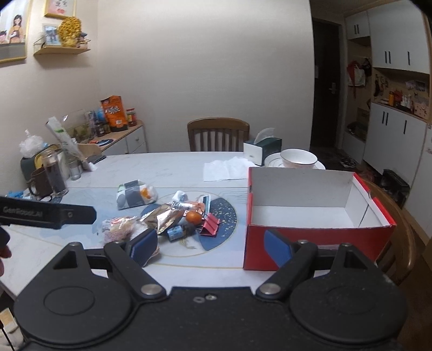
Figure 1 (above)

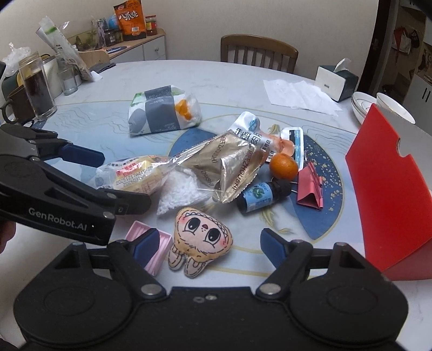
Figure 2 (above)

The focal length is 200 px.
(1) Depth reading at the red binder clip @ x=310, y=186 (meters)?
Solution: 0.205 m
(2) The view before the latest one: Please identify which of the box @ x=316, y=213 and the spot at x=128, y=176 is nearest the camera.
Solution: the box @ x=316, y=213
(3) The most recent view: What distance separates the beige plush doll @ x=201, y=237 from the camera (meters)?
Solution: 0.158 m
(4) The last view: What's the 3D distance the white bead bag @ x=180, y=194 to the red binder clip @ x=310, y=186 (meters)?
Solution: 0.140 m
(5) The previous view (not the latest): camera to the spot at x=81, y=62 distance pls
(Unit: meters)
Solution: 1.023 m
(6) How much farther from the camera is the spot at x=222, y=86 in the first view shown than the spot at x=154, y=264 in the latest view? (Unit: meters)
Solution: 1.116 m
